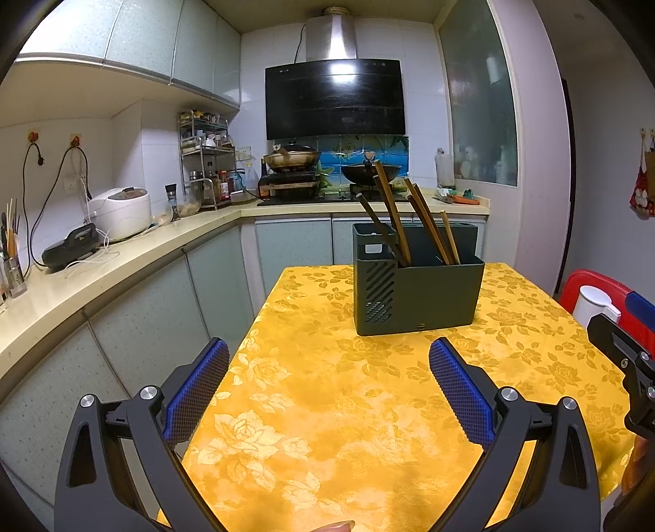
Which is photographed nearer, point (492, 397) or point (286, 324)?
point (492, 397)

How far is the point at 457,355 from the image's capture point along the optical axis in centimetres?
9.1

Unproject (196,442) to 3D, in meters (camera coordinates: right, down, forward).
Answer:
(-0.142, 0.186, 0.202)

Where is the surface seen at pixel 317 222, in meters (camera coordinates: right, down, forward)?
(-0.040, -0.221, 1.114)

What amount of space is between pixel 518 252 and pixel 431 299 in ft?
2.443

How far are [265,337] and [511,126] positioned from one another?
43.89 inches

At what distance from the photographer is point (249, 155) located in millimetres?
1526

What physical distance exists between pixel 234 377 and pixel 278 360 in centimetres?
6.8

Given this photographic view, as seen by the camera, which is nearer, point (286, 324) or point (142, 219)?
point (286, 324)

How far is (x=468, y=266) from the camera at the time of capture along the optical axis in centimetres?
34.0

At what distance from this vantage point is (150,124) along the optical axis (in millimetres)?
842

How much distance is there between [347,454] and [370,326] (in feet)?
0.689

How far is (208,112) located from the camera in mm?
1241

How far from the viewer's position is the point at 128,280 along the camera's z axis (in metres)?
0.490

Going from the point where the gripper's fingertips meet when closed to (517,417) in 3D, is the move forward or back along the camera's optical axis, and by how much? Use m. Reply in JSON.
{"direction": "back", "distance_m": 0.078}

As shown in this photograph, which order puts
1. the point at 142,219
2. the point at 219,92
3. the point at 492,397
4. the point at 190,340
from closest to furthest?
the point at 492,397 → the point at 190,340 → the point at 142,219 → the point at 219,92

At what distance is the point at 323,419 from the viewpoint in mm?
244

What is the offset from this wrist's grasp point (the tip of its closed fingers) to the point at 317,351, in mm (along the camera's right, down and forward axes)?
(-14, 82, 229)

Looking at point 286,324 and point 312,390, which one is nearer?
point 312,390

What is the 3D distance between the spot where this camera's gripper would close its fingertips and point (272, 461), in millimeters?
172

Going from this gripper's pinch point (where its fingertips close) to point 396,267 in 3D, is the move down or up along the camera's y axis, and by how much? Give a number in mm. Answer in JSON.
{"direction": "up", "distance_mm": 41}

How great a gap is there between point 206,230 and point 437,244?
796 mm

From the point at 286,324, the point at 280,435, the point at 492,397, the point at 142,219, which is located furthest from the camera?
the point at 142,219

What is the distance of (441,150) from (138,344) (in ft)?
5.860

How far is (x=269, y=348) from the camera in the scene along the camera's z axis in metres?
0.368

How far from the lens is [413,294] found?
0.358 metres

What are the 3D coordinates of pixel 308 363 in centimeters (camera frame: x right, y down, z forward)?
(-2.6, 12.7, 33.7)
